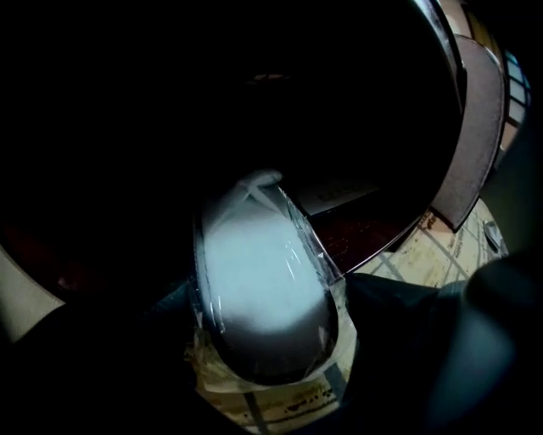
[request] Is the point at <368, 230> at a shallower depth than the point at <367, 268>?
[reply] Yes.
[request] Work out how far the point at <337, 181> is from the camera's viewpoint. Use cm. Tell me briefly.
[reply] Somewhere near 23.8 centimetres.
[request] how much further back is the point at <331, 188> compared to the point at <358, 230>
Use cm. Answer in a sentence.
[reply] The point at <331, 188> is 7.7 centimetres farther back.
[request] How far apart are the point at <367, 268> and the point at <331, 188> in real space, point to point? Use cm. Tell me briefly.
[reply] 17.9 centimetres or so.
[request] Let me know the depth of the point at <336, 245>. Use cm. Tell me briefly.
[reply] Depth: 13.3 centimetres.
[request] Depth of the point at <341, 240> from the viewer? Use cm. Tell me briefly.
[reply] 13.8 centimetres or so.
